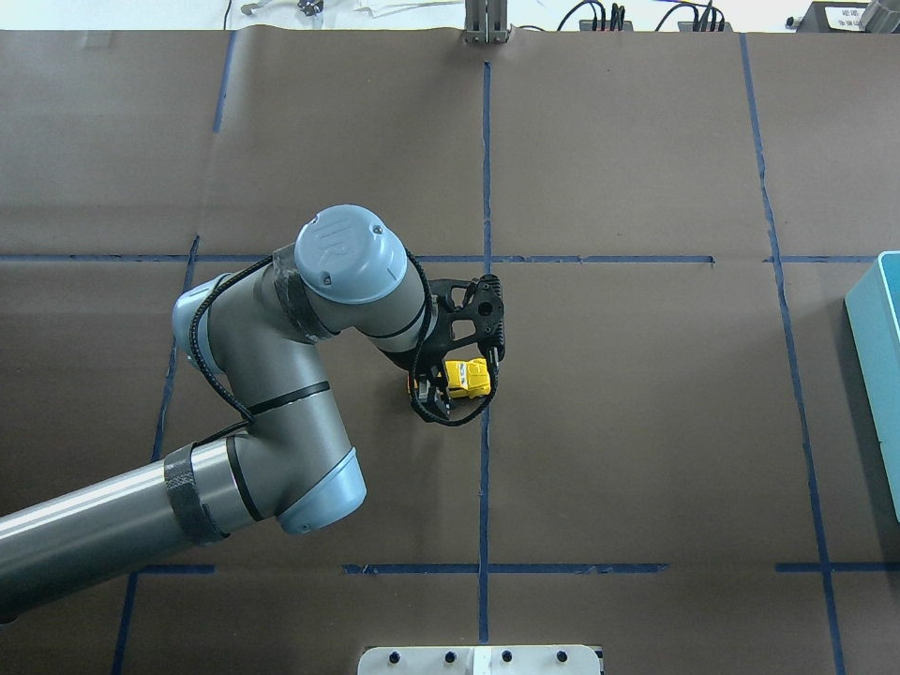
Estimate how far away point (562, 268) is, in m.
0.894
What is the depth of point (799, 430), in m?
0.819
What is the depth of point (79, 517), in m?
0.485
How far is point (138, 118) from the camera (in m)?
0.976
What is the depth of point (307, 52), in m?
1.024
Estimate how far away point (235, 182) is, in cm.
93.6
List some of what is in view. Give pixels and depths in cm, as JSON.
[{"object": "aluminium frame post", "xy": [486, 22], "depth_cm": 99.0}]
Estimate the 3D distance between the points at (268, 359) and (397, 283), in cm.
11.8
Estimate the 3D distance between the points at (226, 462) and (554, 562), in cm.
40.6
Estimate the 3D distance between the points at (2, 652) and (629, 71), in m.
1.104
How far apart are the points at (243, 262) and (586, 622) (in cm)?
63.4
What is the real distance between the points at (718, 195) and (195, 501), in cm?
77.3
